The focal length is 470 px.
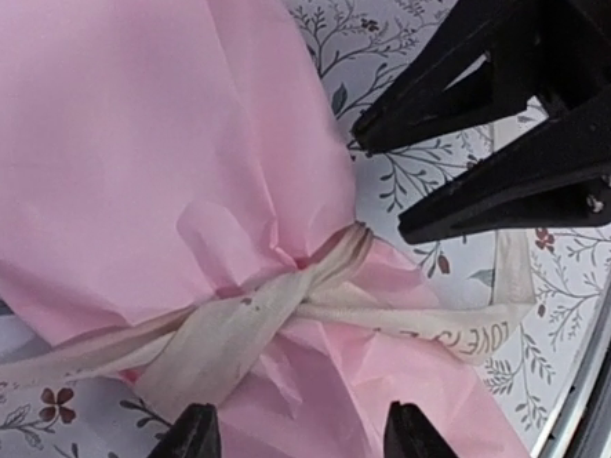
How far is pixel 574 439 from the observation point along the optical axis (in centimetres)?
21.4

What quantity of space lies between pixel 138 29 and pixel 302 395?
0.401ft

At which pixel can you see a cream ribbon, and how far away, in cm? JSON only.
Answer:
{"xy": [224, 338], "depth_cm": 12.5}

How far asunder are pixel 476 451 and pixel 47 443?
5.96 inches

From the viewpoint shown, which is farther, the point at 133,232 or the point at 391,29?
the point at 391,29

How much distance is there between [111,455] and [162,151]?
110 millimetres

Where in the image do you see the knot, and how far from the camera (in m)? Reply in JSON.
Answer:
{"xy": [309, 284], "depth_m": 0.131}

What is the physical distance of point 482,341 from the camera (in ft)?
0.505

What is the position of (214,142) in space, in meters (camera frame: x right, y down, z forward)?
(-0.028, -0.026, 0.141)

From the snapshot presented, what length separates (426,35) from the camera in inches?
12.59

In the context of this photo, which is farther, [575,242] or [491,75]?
[575,242]

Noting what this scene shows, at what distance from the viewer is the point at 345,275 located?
0.141 m

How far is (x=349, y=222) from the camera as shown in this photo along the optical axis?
0.502 feet

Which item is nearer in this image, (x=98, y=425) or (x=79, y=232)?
(x=79, y=232)

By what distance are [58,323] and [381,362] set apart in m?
0.103

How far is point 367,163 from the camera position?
244 millimetres

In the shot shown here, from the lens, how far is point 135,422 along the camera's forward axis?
0.511ft

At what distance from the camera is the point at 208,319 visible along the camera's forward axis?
0.124m

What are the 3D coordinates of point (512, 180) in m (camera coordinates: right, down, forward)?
(0.054, -0.012, 0.115)
